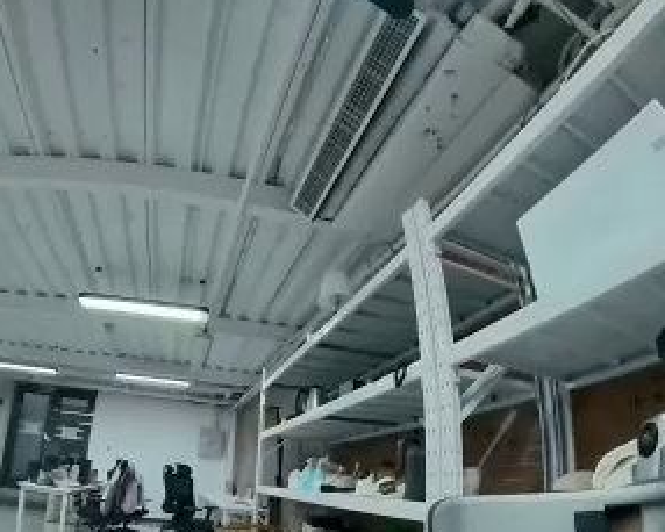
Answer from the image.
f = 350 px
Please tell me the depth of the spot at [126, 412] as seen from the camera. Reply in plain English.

From where the picture was taken, the spot at [126, 412] is about 166.7 inches away.

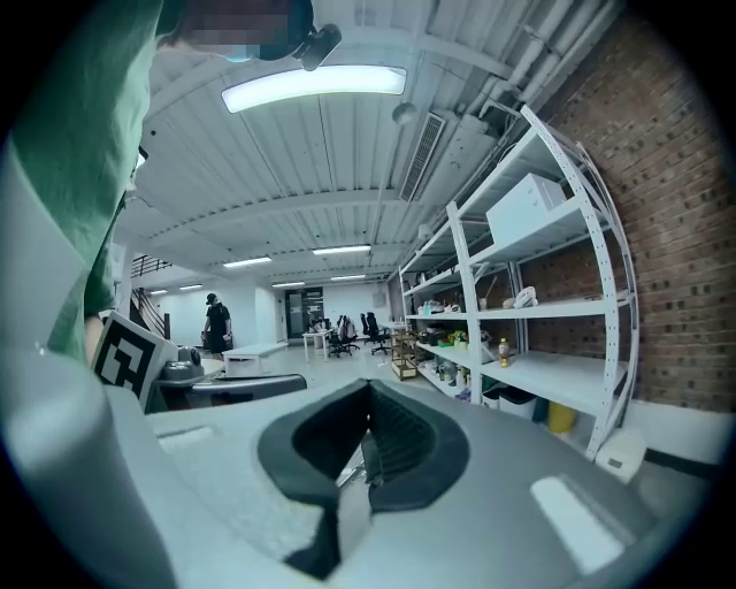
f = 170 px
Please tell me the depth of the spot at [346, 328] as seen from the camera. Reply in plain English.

From where the picture was taken, the spot at [346, 328] is about 186.1 inches away.

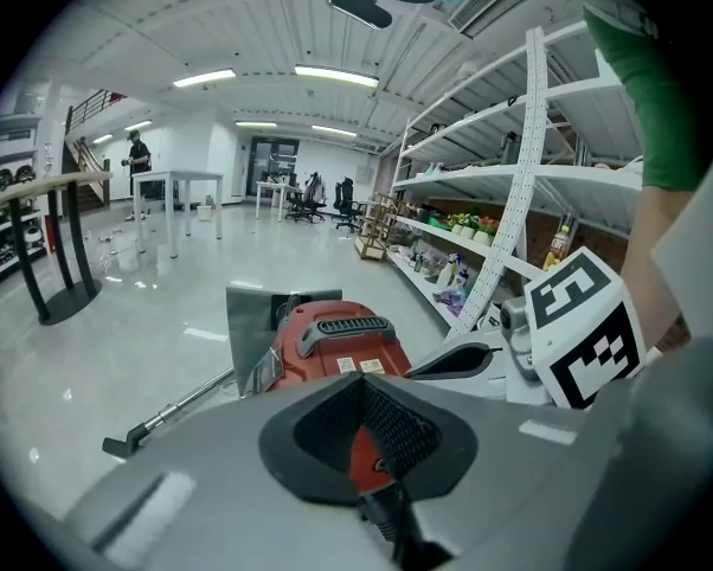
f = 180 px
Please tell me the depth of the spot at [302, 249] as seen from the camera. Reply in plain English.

From where the picture was taken, the spot at [302, 249] is about 81.1 inches away.

